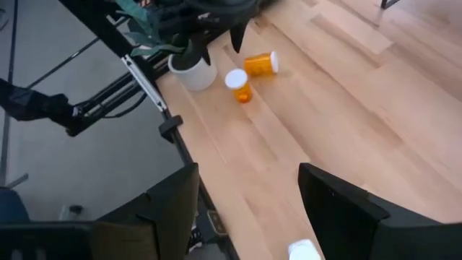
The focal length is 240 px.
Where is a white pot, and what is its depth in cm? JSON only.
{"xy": [196, 78], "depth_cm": 53.7}
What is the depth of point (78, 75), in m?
2.235
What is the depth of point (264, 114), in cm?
48.8
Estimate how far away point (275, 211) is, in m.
0.403
